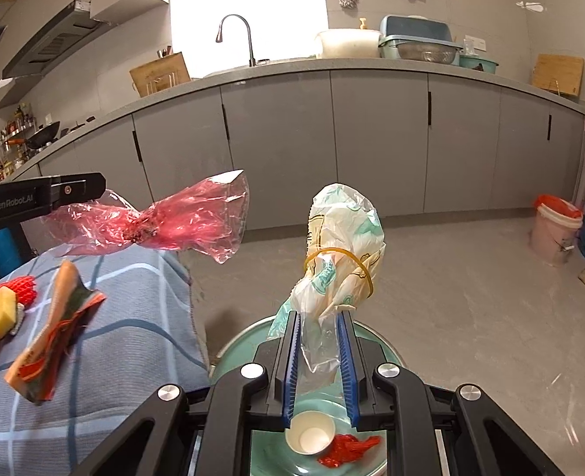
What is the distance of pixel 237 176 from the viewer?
0.13m

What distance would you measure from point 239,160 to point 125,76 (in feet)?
3.95

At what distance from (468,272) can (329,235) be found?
1.00 metres

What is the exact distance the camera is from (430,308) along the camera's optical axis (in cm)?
79.6

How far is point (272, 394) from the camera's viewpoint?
2.70 inches

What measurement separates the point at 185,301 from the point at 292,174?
850mm

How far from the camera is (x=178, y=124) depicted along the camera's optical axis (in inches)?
39.14

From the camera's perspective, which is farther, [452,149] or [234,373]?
[452,149]

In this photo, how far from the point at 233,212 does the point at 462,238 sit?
4.166 feet

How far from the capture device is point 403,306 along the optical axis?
82.3 centimetres

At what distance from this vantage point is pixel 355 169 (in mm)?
1090

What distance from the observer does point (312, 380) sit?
0.365ft

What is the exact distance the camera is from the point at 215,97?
0.94 metres

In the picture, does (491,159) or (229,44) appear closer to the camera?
(491,159)

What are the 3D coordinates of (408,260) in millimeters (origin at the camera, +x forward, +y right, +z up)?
(1024, 465, -89)

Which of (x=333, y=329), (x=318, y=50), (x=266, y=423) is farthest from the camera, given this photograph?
(x=318, y=50)

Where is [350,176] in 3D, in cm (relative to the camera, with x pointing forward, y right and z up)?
(110.4, 24.0, 26.1)

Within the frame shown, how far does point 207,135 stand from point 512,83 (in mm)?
1407

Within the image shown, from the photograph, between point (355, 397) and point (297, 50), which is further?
point (297, 50)

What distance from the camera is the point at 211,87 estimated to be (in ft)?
3.02

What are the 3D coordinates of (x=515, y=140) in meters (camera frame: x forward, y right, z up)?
(0.946, 1.084, 0.508)

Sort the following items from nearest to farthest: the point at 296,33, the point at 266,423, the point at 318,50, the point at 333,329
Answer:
1. the point at 266,423
2. the point at 333,329
3. the point at 318,50
4. the point at 296,33

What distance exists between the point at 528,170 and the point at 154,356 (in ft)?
5.46
